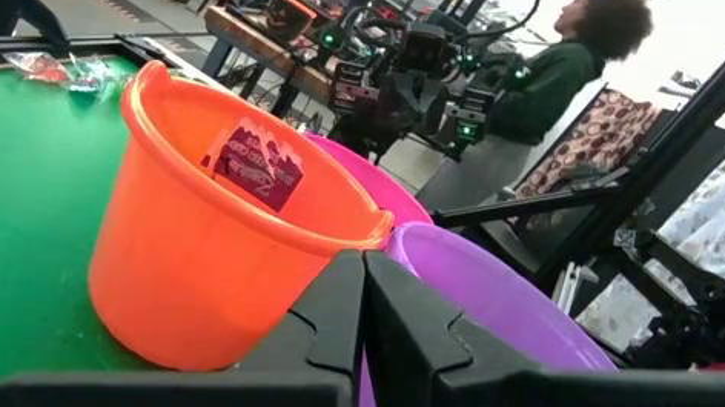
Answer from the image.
The left/right gap between the gripper fingers and the orange bucket at (237, 208) measures 4.7 cm left.
Depth-wise, along the approach, the orange bucket at (237, 208) lies in front of the fingers by 10.5 cm.
